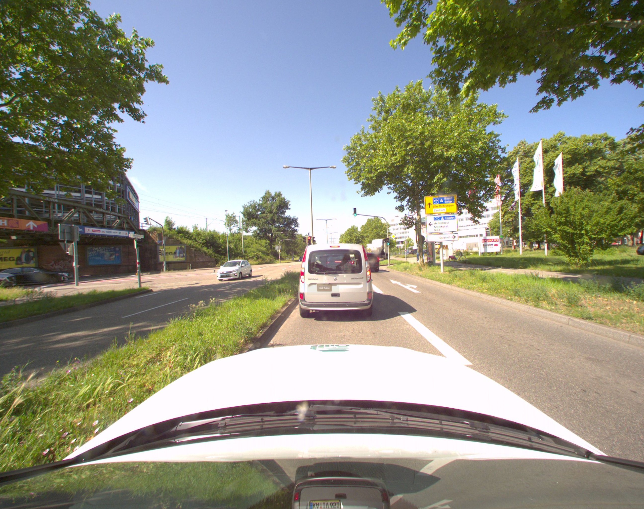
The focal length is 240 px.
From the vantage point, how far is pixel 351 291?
5.44 m

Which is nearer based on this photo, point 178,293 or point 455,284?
point 455,284

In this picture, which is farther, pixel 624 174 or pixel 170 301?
pixel 624 174

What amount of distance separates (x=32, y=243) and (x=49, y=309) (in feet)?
126

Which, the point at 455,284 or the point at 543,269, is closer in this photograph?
the point at 455,284

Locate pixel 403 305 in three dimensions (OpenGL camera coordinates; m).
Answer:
(2.22, -1.48, -6.91)

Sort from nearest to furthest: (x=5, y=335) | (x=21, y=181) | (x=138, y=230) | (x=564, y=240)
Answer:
(x=5, y=335)
(x=21, y=181)
(x=564, y=240)
(x=138, y=230)

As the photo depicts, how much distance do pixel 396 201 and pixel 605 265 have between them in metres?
13.3

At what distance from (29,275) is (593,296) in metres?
36.8

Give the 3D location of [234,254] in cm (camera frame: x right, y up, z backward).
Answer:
(-1794, -18, -4716)

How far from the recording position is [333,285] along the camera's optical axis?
18.4ft

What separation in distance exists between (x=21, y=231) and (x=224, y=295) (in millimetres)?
29128

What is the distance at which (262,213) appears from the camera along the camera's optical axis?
75246 millimetres

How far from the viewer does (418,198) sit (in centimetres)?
2315

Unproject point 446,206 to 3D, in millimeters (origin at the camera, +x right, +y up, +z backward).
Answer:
(7610, 2923, -15252)

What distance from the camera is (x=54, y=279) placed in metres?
22.2

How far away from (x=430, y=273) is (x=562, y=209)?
325 inches

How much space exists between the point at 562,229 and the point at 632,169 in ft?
27.9

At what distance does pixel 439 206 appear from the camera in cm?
1532

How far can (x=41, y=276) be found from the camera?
2174cm

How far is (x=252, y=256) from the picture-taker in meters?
49.7

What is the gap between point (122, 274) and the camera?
30211 mm

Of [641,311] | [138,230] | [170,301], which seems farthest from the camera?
[138,230]
